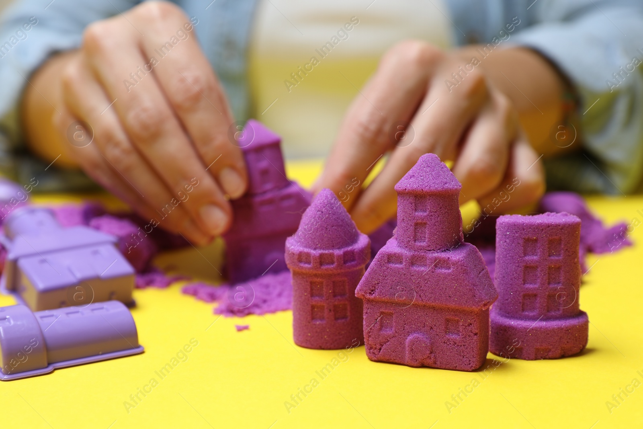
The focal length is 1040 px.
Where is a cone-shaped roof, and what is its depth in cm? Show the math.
Location: (429, 177)
Edge pixels: (397, 182), (455, 176)
Size in the image = sqrt((455 - 397)^2 + (182 - 176)^2) = 58 px
Real size: about 2.0 cm
Depth = focal length * real size / size in the image = 1040 * 2.0 / 58 = 35.9 cm
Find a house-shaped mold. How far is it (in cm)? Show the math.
Location: (427, 281)
Edge pixels: (427, 366), (429, 154)
Size in the image = sqrt((429 - 427)^2 + (366 - 154)^2) = 212 px
Real size: about 7.4 cm
Depth = focal length * real size / size in the image = 1040 * 7.4 / 212 = 36.3 cm
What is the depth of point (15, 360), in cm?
36.3
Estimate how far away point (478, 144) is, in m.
0.479
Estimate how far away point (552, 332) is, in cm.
36.6
